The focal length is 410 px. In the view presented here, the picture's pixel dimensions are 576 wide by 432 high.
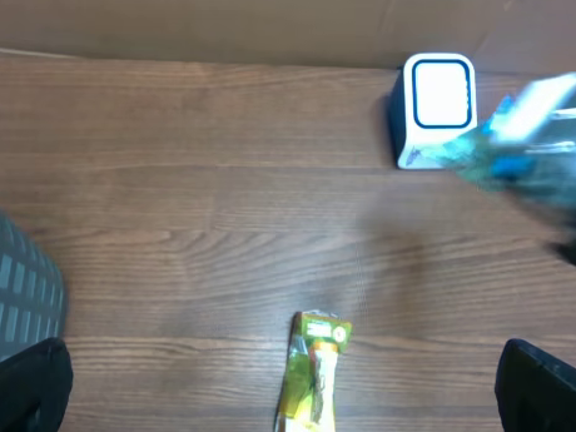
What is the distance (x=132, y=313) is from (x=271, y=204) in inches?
8.05

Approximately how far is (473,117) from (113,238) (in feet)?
1.493

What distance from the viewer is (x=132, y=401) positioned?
0.416 meters

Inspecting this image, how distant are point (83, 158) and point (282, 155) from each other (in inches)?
9.98

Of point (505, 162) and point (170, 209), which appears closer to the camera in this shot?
point (505, 162)

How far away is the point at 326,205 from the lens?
51.1 centimetres

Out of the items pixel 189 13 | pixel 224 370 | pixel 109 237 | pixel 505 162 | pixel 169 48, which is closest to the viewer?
pixel 505 162

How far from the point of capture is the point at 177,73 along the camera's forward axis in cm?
56.5

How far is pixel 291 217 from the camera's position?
0.502m

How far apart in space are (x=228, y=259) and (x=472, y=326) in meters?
0.294

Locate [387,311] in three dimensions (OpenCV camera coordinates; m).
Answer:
(0.114, 0.110, 0.470)

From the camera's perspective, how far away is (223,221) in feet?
1.620

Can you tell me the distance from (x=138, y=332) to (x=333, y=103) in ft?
1.265

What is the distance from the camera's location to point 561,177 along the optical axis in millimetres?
202

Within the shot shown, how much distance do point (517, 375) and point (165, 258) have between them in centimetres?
43.8

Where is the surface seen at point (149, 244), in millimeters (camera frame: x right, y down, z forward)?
(-163, 34, 476)

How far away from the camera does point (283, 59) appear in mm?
588

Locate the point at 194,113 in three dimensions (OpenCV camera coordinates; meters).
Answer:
(-0.126, -0.138, 0.544)

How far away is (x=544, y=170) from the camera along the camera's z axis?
8.04 inches

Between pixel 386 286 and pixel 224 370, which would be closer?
pixel 224 370

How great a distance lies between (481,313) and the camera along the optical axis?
1.567 ft

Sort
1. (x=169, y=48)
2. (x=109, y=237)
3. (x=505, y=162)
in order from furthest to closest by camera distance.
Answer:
(x=169, y=48) → (x=109, y=237) → (x=505, y=162)

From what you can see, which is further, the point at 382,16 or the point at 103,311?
the point at 382,16
